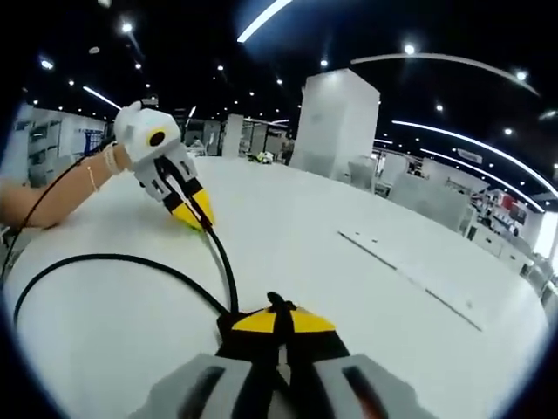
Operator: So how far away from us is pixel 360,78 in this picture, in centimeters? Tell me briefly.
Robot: The estimated depth of pixel 360,78 from the camera is 216.6 centimeters.
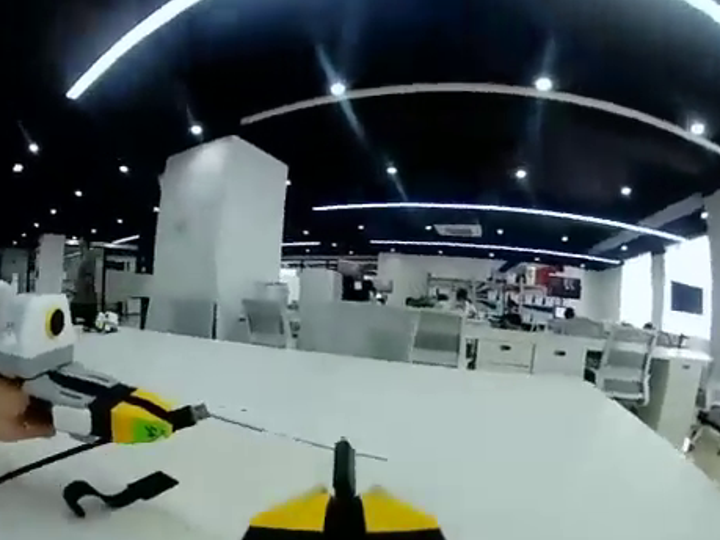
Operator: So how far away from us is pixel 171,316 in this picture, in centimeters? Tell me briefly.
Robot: The estimated depth of pixel 171,316 from the camera is 290.0 centimeters.
